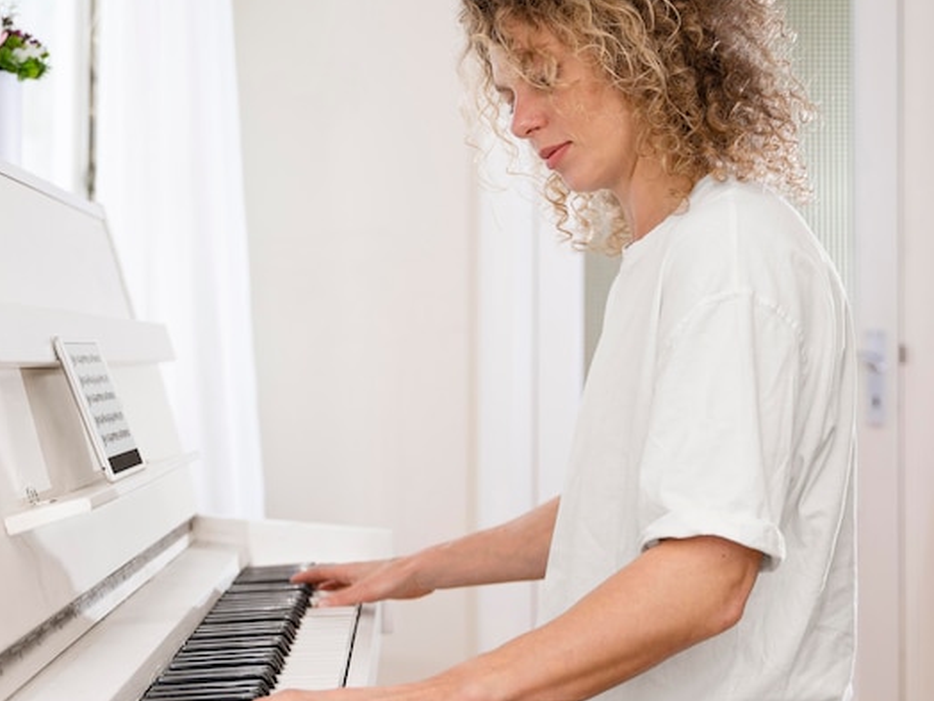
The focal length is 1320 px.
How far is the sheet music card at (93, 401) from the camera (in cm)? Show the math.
Edges: (72, 340), (126, 475)
Real size ≈ 14.9 cm
Apparent size = sqrt((126 - 72)^2 + (475 - 340)^2) = 145 px
Depth = focal length * real size / apparent size = 1320 * 14.9 / 145 = 135.6 cm
